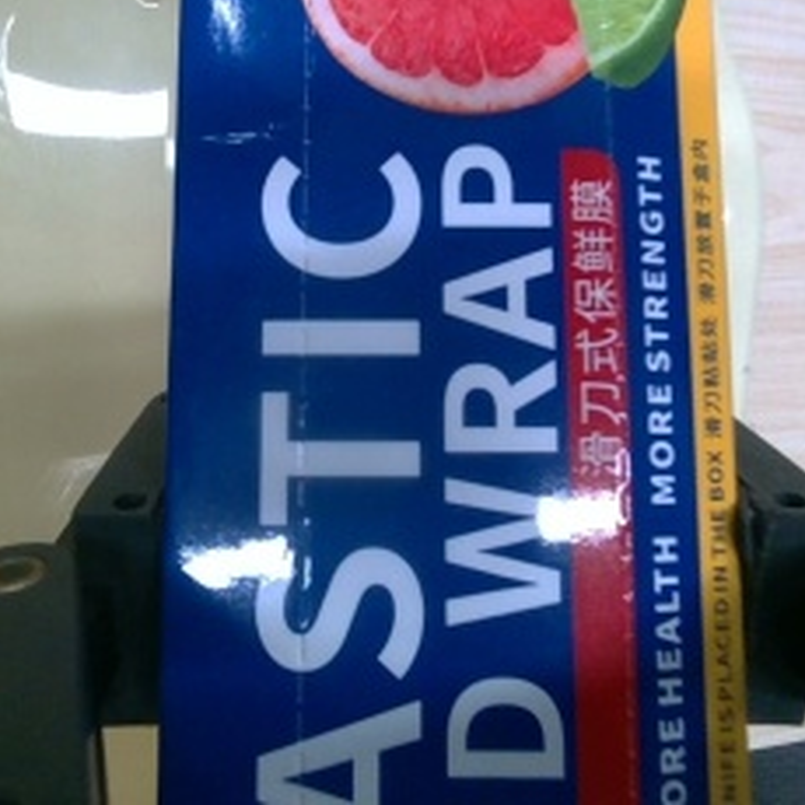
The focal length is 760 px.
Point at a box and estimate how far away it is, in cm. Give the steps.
Pixel: (456, 610)
Edges: (173, 385), (726, 385)
Apparent size = 726 - 173 = 553 px
Physical size: about 5.3 cm
Distance = focal length * physical size / apparent size = 760 * 5.3 / 553 = 7.3 cm
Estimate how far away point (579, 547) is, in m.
0.070
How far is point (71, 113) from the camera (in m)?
0.218
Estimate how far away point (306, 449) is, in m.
0.072
